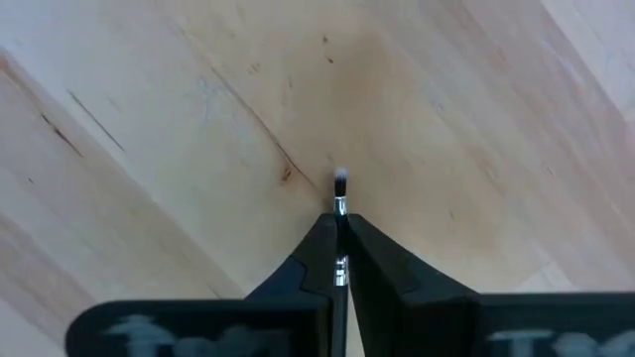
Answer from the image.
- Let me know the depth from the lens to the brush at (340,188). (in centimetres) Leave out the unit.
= 11.4
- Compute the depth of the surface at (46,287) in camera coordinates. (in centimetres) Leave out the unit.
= 12.5
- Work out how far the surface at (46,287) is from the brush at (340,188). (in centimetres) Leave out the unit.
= 12.2
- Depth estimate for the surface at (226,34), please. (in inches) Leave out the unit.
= 4.1
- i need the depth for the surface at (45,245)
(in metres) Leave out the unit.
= 0.121
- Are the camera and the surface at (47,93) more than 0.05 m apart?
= yes
